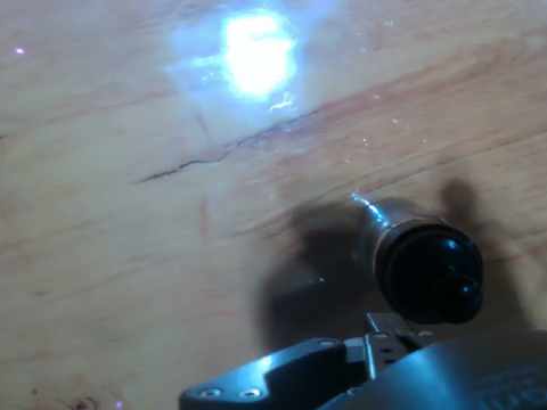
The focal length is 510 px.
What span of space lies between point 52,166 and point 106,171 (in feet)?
0.134

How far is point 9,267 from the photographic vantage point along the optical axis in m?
0.427

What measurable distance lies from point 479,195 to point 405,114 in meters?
0.092

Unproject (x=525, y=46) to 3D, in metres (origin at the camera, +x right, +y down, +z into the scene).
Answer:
(0.199, -0.125, 0.399)

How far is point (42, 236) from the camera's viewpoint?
423mm

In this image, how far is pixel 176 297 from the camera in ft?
1.414

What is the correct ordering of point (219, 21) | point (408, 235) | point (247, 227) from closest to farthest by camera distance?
point (408, 235)
point (219, 21)
point (247, 227)

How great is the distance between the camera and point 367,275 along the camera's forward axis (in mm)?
428

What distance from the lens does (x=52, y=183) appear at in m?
0.416

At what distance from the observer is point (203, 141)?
0.410 meters

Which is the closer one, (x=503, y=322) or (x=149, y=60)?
(x=149, y=60)

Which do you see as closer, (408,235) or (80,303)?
(408,235)

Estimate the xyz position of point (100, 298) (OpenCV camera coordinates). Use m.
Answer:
(-0.141, 0.077, 0.432)

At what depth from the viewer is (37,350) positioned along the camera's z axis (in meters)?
0.439

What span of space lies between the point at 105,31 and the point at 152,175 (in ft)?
0.371

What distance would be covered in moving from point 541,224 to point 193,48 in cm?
31.7

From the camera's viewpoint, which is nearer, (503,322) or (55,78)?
(55,78)

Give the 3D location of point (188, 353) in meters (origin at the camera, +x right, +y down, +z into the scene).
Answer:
(-0.071, 0.126, 0.439)

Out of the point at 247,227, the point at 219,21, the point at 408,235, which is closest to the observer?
the point at 408,235

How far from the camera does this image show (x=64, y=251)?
1.394 feet

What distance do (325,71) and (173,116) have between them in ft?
0.405

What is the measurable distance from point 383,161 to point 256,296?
0.153m

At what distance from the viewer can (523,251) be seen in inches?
16.75
